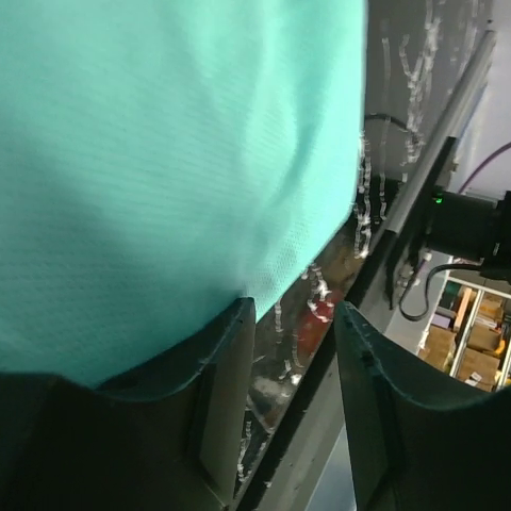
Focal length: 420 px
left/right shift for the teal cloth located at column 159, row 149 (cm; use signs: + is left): 3.4
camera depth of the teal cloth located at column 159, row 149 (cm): 10.5
